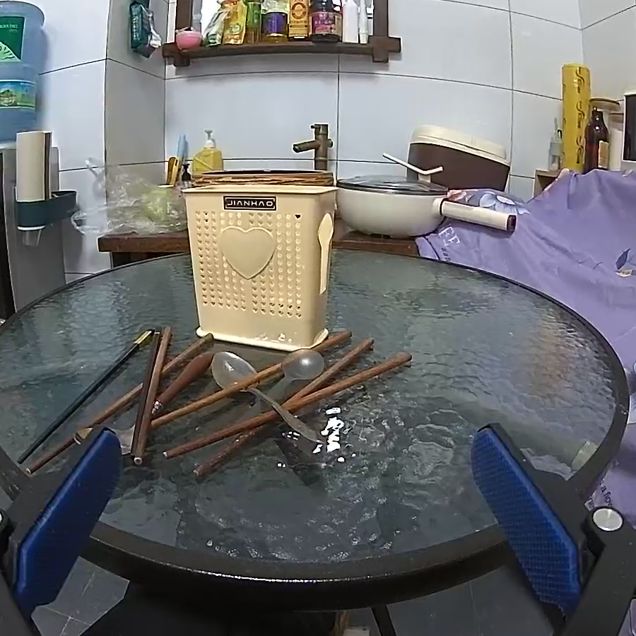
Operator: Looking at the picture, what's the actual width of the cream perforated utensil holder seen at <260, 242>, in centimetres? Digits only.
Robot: 13.6
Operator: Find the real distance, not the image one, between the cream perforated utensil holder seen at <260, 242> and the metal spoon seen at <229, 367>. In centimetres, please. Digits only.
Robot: 11.8
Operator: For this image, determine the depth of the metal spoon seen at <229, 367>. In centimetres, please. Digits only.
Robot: 36.0
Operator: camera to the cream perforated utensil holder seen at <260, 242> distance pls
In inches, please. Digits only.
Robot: 15.6
